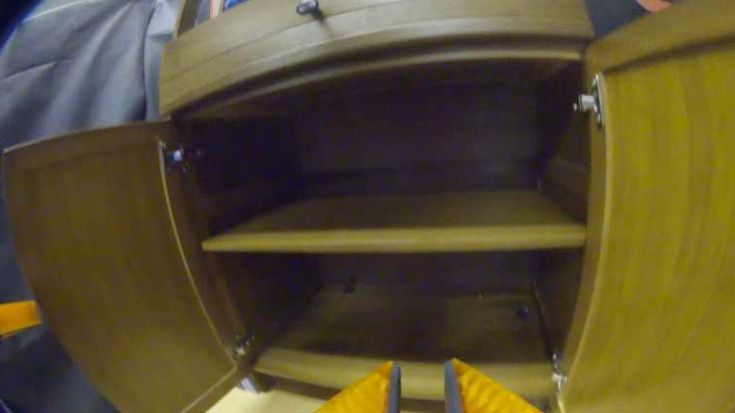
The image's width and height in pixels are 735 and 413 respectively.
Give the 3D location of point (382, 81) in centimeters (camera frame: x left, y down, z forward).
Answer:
(-1.6, -20.4, 42.4)

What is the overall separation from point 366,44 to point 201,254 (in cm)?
40.1

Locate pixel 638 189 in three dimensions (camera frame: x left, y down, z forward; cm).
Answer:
(-21.6, -2.2, 18.6)

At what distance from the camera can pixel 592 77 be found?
235mm

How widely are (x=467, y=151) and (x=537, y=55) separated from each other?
13.10 inches

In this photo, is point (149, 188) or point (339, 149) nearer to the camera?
point (149, 188)

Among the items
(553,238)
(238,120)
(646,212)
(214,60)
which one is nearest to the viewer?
(646,212)

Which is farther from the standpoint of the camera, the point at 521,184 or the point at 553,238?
the point at 521,184

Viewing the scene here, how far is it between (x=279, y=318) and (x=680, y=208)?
0.654 m

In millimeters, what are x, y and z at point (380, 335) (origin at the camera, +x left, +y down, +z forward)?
(-18, 269, 541)

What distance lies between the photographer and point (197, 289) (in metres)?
0.421

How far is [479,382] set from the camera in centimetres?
10.3

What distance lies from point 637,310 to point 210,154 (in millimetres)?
600

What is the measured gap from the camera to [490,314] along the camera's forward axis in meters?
0.554

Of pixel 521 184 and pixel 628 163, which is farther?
pixel 521 184

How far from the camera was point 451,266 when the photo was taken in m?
0.681

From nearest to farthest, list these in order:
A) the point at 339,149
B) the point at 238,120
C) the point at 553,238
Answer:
1. the point at 553,238
2. the point at 238,120
3. the point at 339,149

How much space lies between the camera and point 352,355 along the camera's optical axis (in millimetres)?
486

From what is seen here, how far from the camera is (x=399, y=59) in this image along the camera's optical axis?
0.308m

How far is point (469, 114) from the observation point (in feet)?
1.856

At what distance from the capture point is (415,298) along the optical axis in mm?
659

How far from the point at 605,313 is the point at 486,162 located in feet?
1.363

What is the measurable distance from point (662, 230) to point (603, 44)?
196 mm
